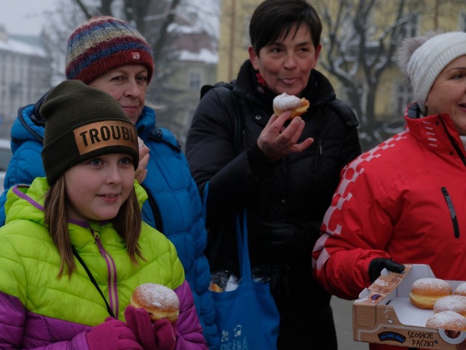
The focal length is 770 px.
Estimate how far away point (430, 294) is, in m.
2.533
